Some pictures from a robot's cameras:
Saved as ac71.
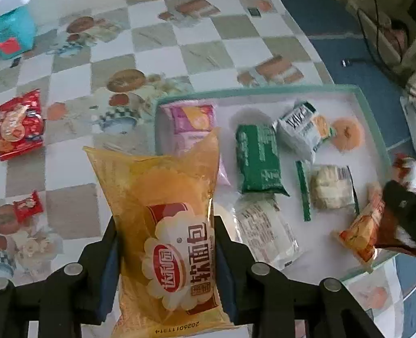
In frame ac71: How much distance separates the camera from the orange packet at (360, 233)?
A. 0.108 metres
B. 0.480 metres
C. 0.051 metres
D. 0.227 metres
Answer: D
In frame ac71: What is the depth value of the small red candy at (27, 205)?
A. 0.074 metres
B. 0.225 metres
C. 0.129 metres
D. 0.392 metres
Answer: B
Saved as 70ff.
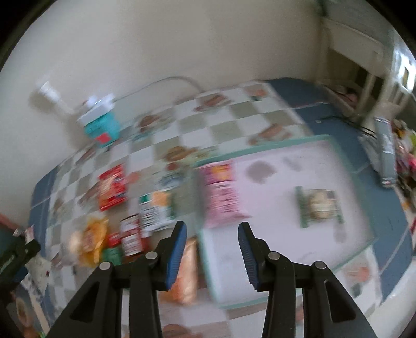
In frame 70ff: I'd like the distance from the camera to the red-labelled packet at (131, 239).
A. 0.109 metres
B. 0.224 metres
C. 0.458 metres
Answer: B
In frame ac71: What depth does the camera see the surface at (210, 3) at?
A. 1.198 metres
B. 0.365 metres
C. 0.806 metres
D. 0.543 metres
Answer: B
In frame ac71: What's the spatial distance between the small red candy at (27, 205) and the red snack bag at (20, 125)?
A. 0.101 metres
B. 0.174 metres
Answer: A
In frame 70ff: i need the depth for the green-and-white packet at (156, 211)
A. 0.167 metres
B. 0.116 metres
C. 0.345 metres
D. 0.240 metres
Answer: D
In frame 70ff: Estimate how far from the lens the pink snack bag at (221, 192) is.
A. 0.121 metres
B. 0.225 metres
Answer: B
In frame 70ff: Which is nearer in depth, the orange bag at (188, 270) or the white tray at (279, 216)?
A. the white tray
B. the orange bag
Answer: B
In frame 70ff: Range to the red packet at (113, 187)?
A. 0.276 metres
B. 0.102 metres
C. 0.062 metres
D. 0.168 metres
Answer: A
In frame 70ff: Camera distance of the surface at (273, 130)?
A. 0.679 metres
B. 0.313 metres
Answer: B
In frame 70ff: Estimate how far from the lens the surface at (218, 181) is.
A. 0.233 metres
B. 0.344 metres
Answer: A
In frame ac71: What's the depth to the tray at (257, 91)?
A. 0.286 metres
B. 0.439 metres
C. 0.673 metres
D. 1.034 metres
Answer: A
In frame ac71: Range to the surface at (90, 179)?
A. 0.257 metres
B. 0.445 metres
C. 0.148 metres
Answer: A
